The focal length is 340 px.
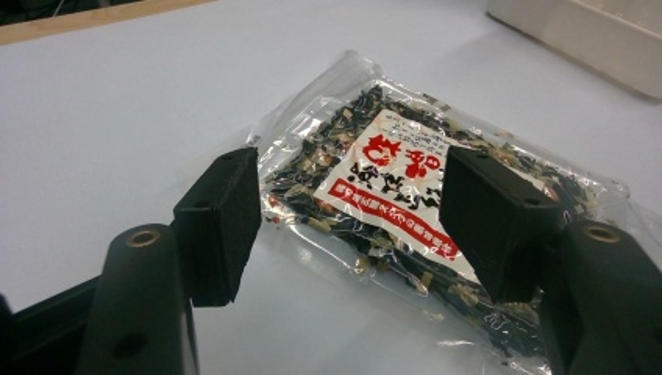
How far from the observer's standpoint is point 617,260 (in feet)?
0.207

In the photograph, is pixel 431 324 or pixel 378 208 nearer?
pixel 431 324

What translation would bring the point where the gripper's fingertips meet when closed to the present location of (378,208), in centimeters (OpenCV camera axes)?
(2.2, 1.6, 8.5)

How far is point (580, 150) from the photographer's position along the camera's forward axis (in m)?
0.267

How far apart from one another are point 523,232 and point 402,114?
0.189 m

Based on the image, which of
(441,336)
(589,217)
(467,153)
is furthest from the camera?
(589,217)

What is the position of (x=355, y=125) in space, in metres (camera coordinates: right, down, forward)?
(0.017, -0.044, 0.238)

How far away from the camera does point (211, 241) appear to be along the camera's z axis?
0.248 ft

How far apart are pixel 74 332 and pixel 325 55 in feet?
0.978

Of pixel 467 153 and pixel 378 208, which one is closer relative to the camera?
pixel 467 153

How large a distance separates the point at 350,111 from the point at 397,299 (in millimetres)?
138

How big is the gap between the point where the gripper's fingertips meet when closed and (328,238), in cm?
8.1

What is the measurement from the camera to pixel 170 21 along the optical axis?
1.070ft

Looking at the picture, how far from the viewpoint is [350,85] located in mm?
272

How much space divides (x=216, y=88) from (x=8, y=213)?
0.153 meters

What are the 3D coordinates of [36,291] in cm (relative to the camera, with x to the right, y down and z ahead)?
(-14.0, 4.9, 16.0)

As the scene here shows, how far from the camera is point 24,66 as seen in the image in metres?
0.262

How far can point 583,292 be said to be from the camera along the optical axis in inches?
2.38

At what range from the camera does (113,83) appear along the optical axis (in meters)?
0.261

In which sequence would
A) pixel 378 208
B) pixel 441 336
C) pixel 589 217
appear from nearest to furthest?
pixel 441 336 → pixel 378 208 → pixel 589 217

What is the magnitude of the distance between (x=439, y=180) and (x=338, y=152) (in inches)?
2.62

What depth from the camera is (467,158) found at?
0.097m

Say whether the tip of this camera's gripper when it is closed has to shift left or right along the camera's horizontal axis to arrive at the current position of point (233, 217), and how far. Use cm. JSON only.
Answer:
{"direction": "left", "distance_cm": 2.9}

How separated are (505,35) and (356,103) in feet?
0.805

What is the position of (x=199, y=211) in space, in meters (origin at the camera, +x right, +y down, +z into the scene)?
(-0.029, 0.005, 0.074)

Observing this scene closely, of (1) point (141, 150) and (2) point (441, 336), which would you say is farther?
(1) point (141, 150)

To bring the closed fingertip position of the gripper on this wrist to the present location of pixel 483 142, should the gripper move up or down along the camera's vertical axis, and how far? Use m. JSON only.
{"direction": "up", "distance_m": 0.028}
